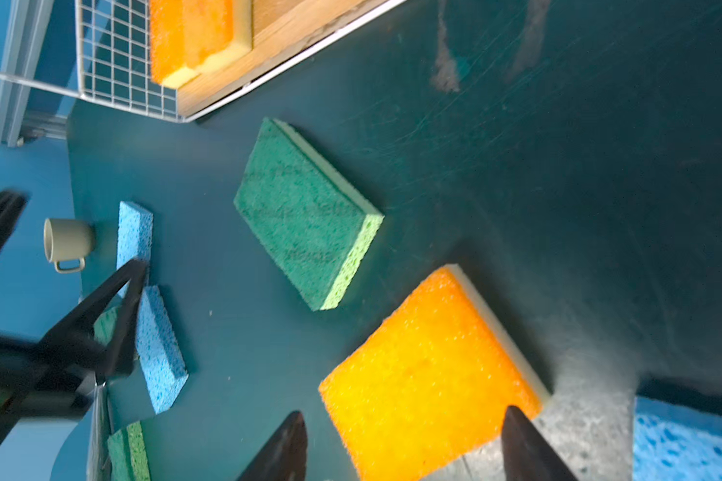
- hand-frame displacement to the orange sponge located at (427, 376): right: 1.5 cm, down: 3.7 cm and forward: 5.4 cm
